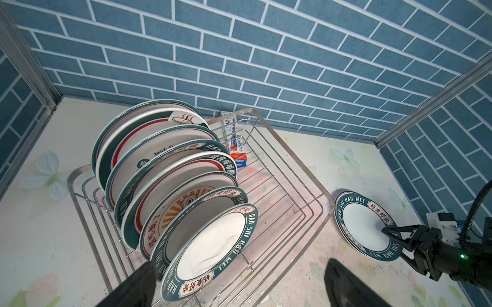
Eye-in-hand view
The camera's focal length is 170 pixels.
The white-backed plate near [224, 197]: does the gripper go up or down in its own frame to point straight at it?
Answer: Down
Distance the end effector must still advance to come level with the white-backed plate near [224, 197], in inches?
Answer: 6.9 in
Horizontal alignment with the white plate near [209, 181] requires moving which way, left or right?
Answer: Left
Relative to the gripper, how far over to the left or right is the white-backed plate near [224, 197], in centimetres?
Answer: Left by 2.2 cm
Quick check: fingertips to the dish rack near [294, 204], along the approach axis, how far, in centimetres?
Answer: 33.0 cm
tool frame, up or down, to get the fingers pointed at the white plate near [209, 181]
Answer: Down
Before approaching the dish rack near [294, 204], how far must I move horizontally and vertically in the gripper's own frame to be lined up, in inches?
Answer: Right by 6.4 in, then down by 8.5 in
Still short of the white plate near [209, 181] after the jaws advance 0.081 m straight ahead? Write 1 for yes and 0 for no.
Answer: 1
